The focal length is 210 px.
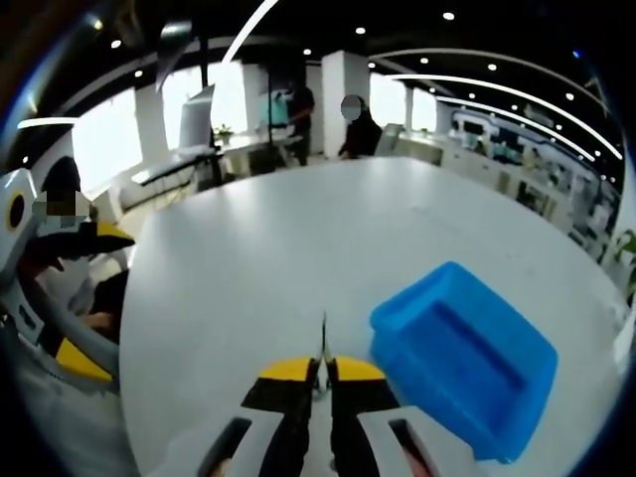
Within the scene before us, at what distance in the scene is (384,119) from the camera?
4.053 metres

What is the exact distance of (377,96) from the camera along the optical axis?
11.945 ft

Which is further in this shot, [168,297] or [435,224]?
[435,224]

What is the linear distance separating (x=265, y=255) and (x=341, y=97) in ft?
12.451

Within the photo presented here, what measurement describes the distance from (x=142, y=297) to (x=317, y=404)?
27.8 centimetres

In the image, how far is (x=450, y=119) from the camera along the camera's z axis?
4128 millimetres

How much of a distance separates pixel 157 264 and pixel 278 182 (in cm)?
40.6

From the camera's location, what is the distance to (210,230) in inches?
14.47

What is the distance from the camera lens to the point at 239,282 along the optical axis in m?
0.254

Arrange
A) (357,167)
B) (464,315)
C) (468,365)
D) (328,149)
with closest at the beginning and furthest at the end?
1. (468,365)
2. (464,315)
3. (357,167)
4. (328,149)

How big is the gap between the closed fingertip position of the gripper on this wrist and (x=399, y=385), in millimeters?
82

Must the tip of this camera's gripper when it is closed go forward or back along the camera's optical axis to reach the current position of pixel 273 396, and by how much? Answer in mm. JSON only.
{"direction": "back", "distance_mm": 60}

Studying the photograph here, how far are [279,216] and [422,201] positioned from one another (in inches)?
13.41

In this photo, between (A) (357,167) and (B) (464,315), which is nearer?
(B) (464,315)

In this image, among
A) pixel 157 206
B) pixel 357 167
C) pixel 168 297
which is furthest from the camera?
pixel 157 206

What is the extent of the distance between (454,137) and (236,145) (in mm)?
4706

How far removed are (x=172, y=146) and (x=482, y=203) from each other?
4.213 metres

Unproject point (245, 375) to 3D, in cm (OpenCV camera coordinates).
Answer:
(-6.6, 10.9, 15.7)

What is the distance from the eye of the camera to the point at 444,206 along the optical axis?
44.8 cm

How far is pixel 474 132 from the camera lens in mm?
3127

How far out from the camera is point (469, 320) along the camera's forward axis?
0.178 m

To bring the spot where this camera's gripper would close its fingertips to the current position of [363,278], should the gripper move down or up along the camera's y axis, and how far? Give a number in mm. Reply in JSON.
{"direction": "up", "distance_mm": 30}

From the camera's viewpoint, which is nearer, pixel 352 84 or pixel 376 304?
pixel 376 304

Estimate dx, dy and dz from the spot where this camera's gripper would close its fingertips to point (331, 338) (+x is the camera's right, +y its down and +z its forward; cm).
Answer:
(0.6, 2.0, 6.6)

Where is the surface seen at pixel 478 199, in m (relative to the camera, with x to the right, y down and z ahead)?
(0.501, -0.171, 0.515)

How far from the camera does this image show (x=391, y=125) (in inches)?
59.55

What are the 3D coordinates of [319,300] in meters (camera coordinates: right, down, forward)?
(-0.001, 0.053, 0.231)
